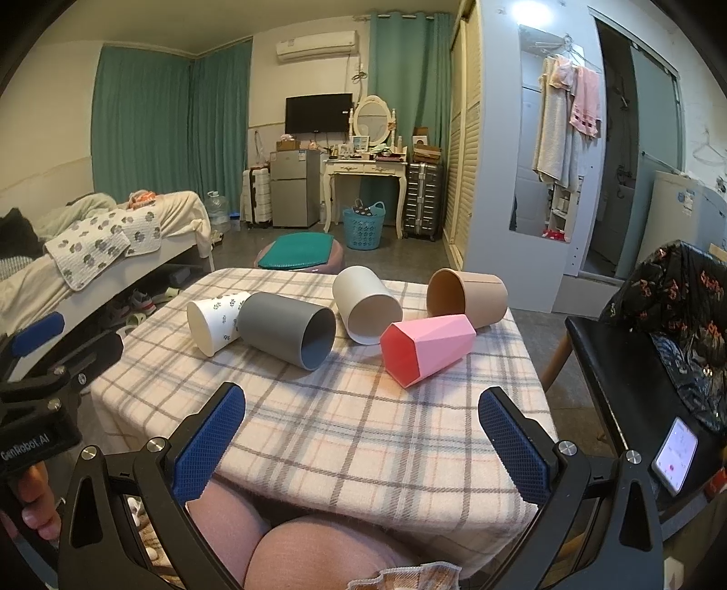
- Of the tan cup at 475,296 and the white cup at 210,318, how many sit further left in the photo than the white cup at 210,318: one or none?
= none
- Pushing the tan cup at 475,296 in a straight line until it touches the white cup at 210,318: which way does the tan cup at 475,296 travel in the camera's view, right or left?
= left
